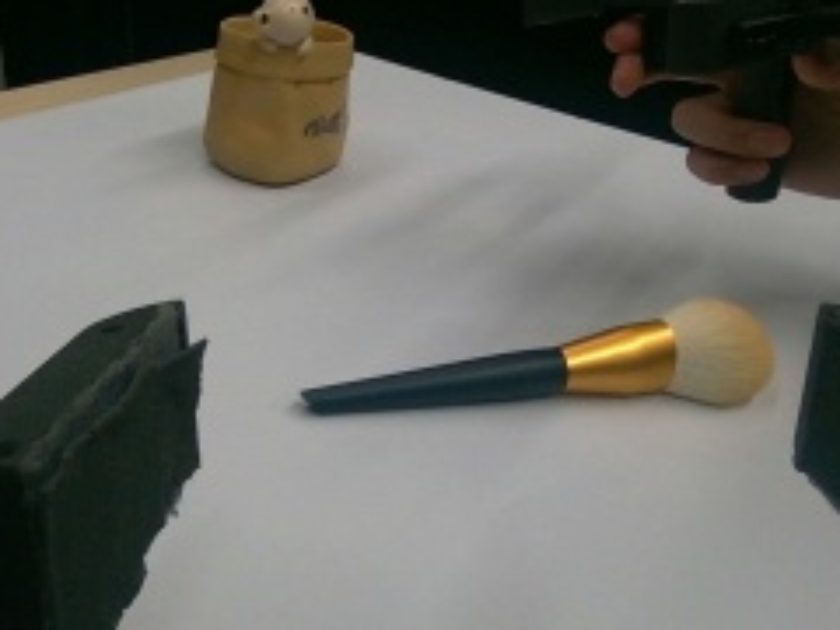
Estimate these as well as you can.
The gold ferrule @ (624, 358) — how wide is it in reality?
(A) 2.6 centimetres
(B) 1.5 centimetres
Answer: A
